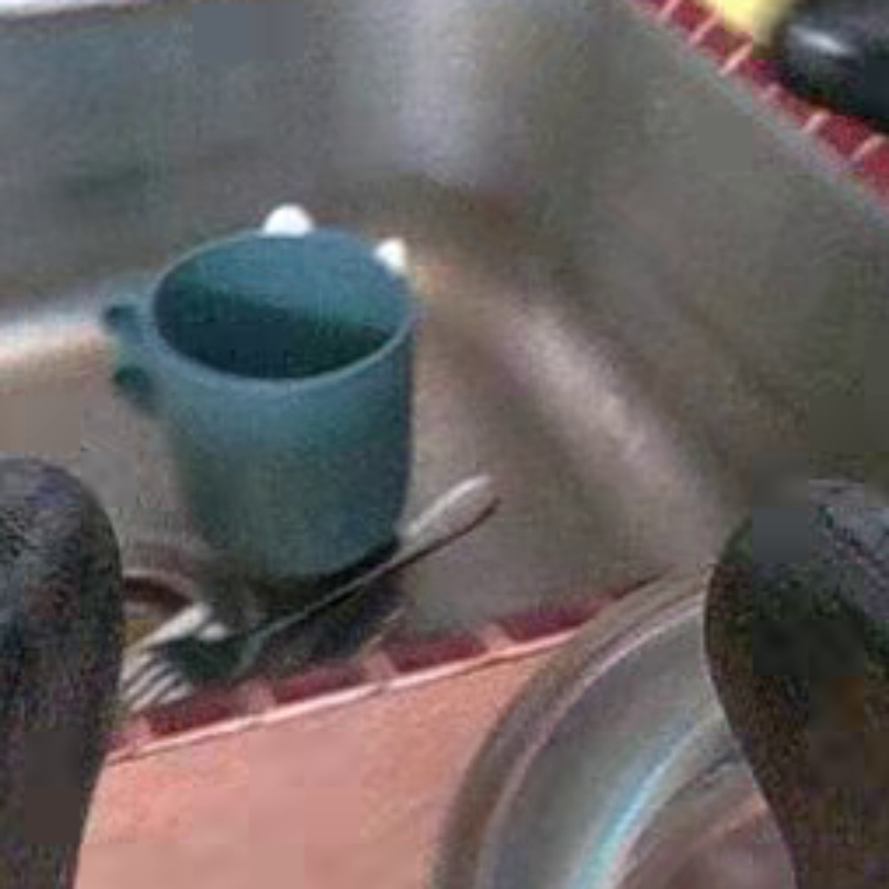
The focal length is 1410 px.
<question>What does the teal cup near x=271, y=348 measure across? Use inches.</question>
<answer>Roughly 3.2 inches.</answer>
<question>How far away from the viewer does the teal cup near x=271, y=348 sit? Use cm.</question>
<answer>It's about 46.0 centimetres away.</answer>
